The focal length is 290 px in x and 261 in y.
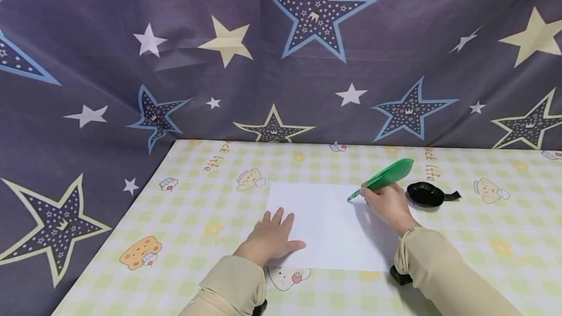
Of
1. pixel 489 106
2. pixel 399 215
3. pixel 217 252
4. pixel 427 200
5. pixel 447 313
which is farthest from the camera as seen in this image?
pixel 489 106

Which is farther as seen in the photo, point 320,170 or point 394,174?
point 320,170

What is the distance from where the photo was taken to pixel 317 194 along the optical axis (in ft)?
1.995

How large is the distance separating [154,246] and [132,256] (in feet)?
0.122

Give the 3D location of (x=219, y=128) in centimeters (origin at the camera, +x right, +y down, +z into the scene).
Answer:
(-15.9, -8.4, 75.7)

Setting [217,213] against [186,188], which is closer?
[217,213]

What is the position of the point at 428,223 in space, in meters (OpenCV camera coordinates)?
(0.279, 0.137, 0.535)

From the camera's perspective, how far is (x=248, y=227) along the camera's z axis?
55.7 centimetres

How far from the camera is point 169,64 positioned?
0.599m

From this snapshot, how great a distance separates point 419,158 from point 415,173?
2.33 inches

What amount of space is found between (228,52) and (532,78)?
0.639m

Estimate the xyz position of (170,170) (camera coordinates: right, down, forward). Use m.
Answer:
(-0.260, 0.033, 0.701)

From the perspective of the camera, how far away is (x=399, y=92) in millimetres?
612

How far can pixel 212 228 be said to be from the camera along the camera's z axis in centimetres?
55.7

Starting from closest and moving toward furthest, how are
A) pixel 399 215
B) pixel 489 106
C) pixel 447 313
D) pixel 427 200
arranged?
pixel 447 313, pixel 399 215, pixel 427 200, pixel 489 106

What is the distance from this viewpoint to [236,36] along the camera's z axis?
590 millimetres

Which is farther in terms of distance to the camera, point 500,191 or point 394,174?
point 500,191

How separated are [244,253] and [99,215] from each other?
12.34 inches

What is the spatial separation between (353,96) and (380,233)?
0.310 m

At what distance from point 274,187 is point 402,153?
1.084 feet

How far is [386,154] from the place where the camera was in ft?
2.307

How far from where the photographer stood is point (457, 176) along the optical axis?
62.9 centimetres

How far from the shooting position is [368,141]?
0.738 metres
